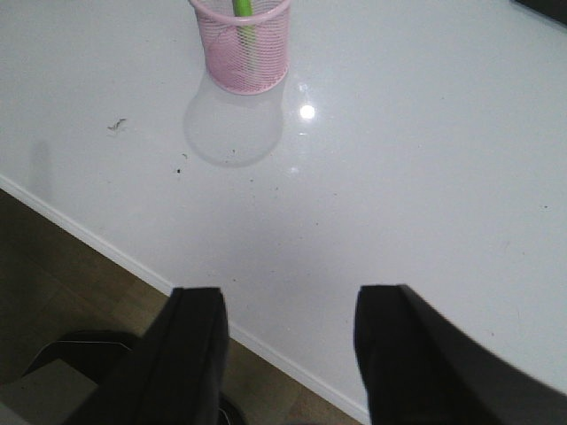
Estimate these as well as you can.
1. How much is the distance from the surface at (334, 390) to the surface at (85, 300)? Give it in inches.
38.9 inches
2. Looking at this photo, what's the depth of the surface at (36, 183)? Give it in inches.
14.8 inches
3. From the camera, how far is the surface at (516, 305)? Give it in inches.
13.2 inches
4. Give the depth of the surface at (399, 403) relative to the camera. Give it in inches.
3.1 inches
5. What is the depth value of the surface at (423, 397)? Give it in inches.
3.0 inches
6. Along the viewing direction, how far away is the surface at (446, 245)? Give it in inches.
13.9 inches
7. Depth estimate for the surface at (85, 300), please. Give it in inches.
44.3 inches
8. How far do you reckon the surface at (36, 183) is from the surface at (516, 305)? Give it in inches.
15.9 inches
